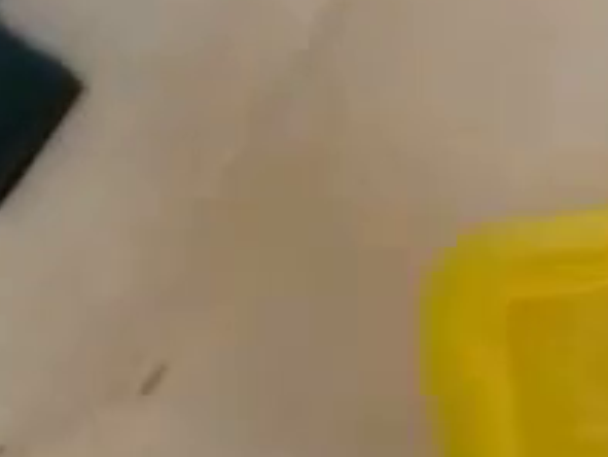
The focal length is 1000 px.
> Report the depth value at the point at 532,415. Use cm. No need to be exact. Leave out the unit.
16
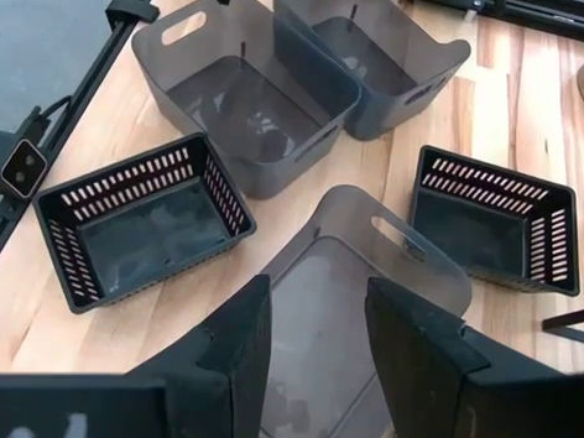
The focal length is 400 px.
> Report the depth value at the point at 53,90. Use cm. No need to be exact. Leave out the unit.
148
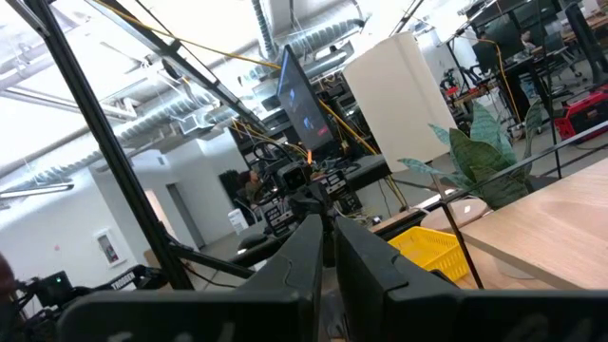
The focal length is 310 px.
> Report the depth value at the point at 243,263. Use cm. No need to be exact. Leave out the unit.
115
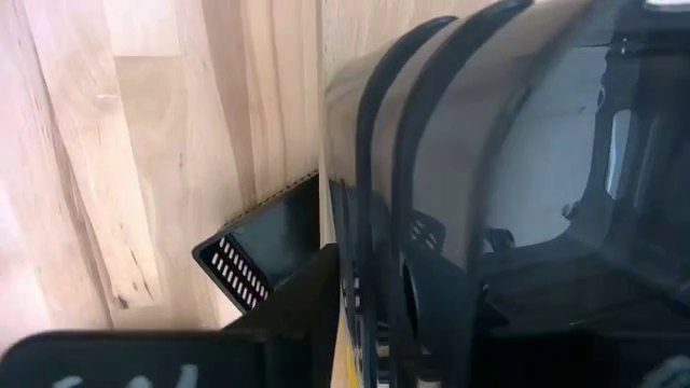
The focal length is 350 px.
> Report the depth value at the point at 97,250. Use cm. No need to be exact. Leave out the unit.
30
